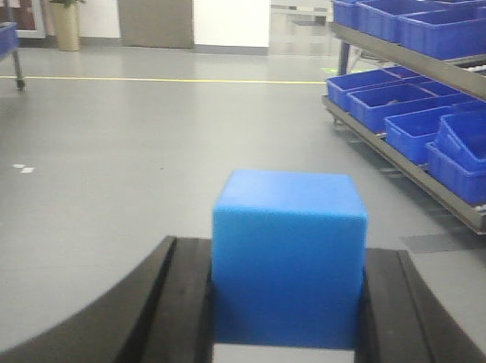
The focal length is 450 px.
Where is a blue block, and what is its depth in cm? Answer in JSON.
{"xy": [289, 230], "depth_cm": 9.6}
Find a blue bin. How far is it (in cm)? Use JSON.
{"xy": [455, 33], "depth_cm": 204.1}
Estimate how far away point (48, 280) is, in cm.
164.5
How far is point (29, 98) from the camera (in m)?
3.52
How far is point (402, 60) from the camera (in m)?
2.30
